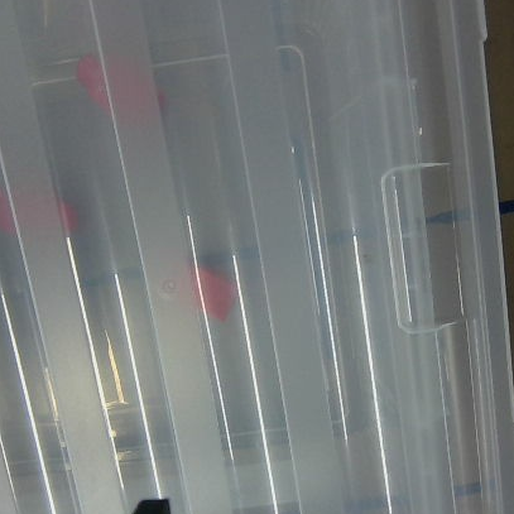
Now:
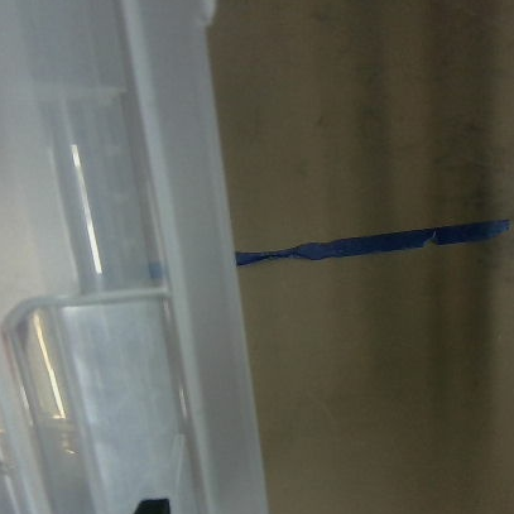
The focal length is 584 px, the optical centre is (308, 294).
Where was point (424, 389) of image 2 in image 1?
out of view
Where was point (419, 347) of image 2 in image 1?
out of view
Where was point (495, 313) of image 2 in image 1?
out of view
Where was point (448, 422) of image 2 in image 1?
out of view
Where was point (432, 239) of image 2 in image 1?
out of view
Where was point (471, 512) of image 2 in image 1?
out of view
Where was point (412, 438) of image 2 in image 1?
out of view
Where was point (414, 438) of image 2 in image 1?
out of view
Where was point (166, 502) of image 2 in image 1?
on the gripper
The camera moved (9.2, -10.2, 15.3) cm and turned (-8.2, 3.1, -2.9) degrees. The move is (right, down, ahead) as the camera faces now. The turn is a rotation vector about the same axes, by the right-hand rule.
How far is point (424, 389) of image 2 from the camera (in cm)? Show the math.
Match in image 1: out of view, so can't triangulate
Depth ~ 34.5 cm
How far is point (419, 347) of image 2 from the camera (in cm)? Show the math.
Match in image 1: out of view, so can't triangulate
Depth ~ 33.7 cm
